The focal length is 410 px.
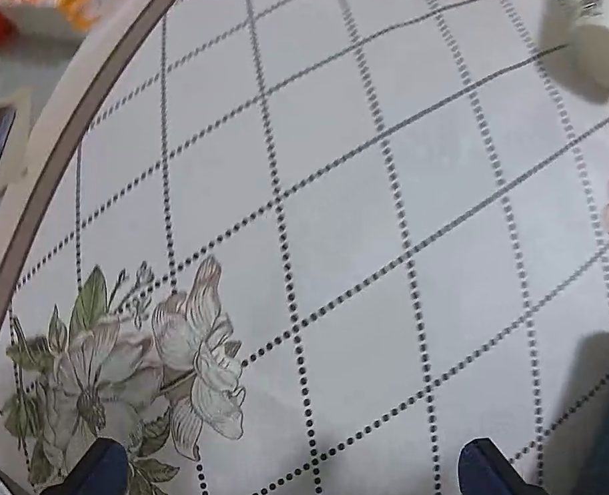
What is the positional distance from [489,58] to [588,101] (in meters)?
0.070

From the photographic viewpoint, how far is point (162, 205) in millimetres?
204

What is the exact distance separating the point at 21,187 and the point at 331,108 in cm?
19.6

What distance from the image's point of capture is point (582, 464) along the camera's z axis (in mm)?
157

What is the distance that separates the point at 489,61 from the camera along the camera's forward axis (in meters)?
0.211

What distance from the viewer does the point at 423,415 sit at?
0.171 metres

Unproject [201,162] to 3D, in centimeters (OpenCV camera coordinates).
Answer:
(-5.3, -4.6, 20.8)

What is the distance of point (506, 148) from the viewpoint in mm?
198

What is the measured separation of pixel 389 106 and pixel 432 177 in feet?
0.148

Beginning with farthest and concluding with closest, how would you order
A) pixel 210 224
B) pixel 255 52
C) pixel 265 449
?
pixel 255 52, pixel 210 224, pixel 265 449

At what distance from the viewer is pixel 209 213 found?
201 mm

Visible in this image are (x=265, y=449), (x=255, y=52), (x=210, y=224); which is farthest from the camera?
(x=255, y=52)

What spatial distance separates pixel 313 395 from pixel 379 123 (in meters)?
0.140

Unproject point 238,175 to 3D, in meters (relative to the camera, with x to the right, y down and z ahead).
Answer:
(-0.033, -0.037, 0.204)

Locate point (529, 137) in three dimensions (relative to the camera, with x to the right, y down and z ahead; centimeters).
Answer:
(12.3, -6.6, 19.9)

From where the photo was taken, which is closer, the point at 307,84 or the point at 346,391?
the point at 346,391

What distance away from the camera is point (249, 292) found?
0.624ft

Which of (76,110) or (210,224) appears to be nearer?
(210,224)

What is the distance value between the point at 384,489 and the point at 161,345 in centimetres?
12.8

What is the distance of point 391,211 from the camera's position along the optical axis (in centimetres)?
19.4

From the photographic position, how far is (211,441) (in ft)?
0.573

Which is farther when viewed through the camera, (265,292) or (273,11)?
(273,11)

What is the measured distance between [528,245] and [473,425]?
9.3cm
